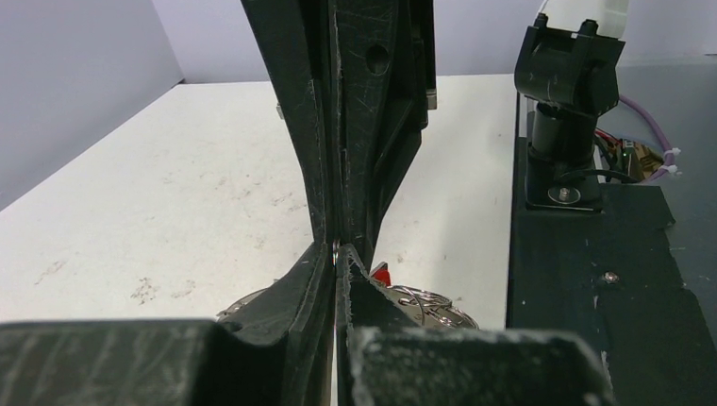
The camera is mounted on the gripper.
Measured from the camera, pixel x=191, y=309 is 0.385 metres away.
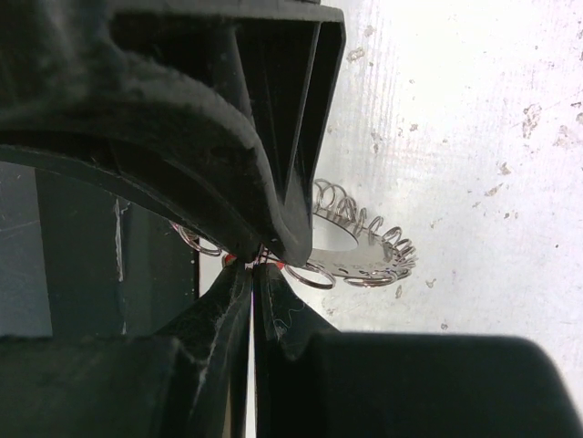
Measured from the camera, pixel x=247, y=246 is 0.127 metres away.
